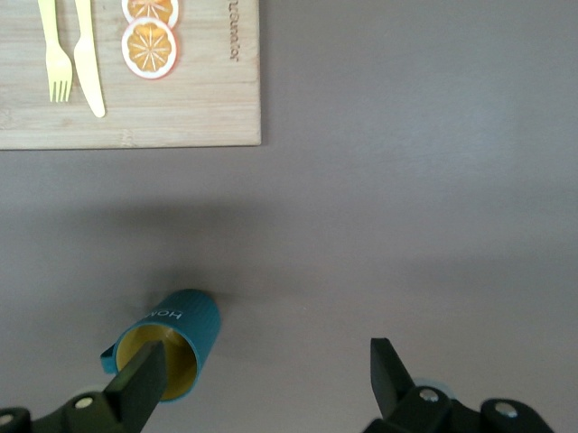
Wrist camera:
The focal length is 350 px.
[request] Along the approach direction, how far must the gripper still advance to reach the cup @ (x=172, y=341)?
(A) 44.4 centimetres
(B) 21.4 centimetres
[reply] B
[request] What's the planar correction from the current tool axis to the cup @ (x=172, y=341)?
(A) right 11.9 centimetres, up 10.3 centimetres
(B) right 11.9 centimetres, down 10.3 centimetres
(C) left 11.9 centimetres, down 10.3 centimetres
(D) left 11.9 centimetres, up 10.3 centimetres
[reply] C
